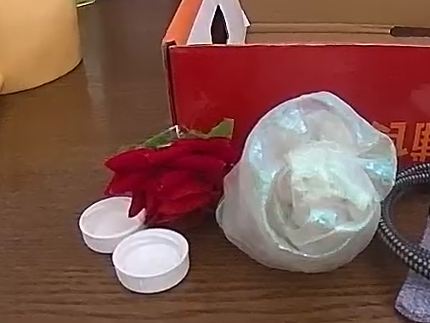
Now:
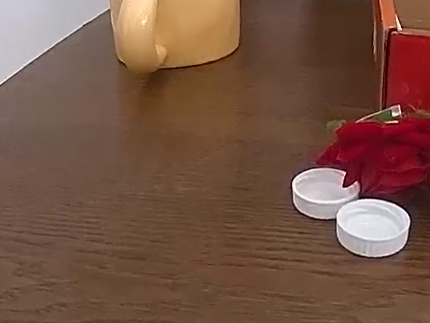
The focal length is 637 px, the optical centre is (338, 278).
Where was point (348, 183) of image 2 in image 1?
[134, 212]
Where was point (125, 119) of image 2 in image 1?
out of view
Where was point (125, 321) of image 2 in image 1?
out of view
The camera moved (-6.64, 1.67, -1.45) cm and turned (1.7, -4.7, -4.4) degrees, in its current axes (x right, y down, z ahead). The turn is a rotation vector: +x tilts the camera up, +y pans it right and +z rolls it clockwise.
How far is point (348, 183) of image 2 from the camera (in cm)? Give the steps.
Match in image 1: (134, 212)
Lens distortion: too large to triangulate
Estimated depth ≈ 27.7 cm
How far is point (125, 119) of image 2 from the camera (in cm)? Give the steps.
Match in image 1: out of view, so can't triangulate
Estimated depth ≈ 35.4 cm
